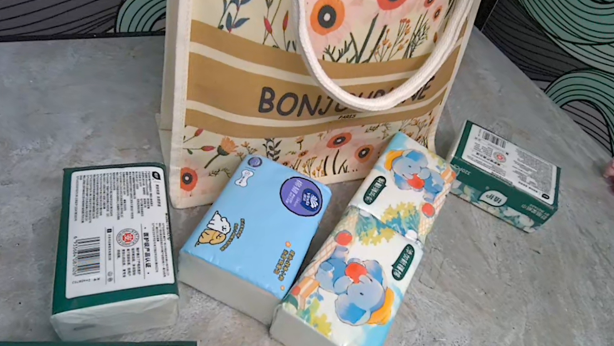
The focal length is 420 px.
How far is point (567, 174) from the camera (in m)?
0.664
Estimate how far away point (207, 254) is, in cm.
36.1
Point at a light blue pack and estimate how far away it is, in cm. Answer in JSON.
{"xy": [243, 252], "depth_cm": 37.0}
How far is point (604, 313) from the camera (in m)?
0.509
